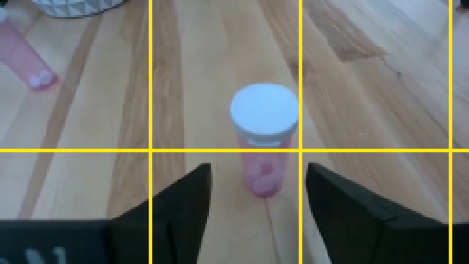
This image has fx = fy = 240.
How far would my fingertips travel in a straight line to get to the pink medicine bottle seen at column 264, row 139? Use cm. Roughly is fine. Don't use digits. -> Three centimetres
